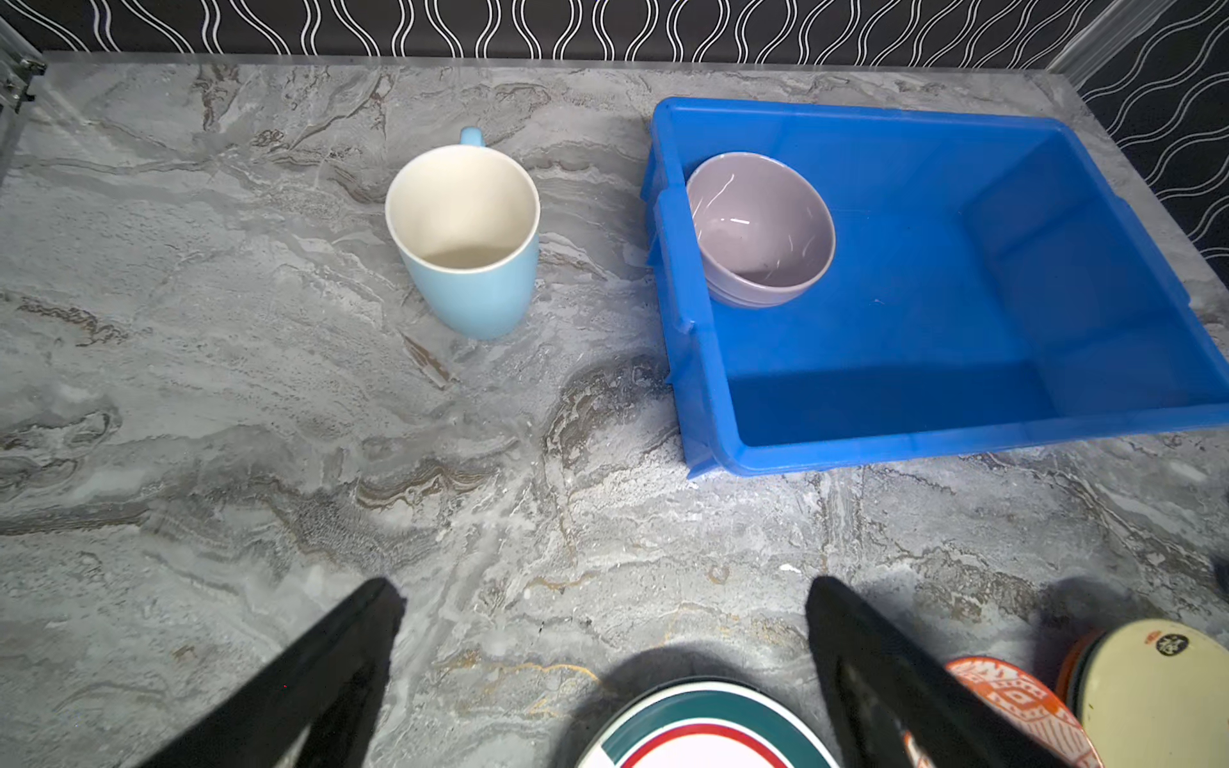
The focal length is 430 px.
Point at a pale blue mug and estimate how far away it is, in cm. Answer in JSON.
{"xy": [463, 206], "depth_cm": 28.1}
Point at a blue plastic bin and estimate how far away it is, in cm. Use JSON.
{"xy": [996, 324], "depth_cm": 39.0}
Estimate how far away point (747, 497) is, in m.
0.306
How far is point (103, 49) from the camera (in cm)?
39.2
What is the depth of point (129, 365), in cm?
28.1
